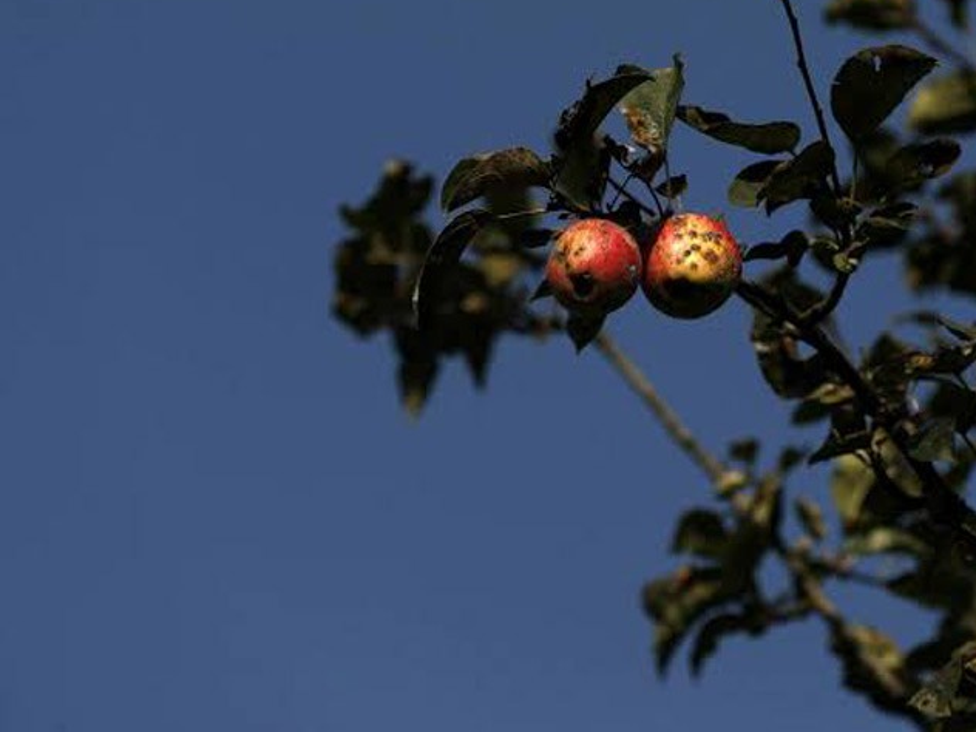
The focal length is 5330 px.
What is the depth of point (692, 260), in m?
3.264
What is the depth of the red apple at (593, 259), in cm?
328.2
